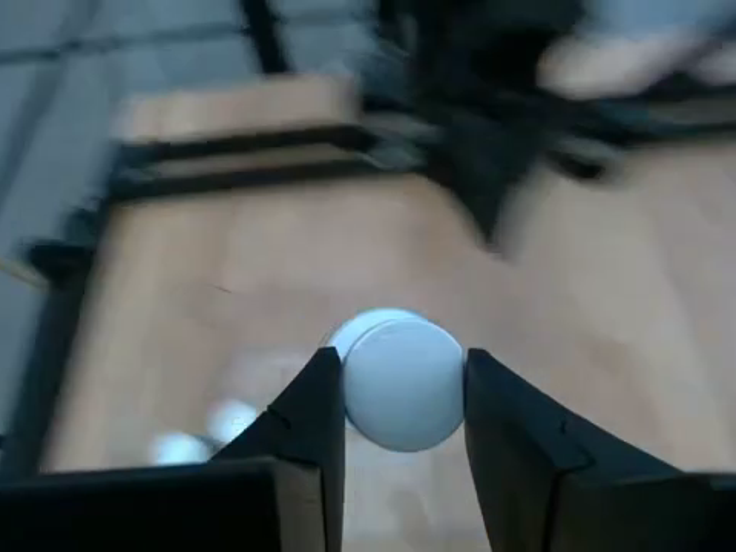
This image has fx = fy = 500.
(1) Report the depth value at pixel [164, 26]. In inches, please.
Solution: ~88.4 inches
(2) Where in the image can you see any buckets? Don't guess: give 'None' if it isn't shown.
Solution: None
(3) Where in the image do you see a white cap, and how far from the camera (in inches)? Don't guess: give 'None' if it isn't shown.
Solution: [399, 381], 3.9 inches
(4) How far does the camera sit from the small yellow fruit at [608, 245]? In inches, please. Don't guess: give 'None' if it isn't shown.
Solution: None
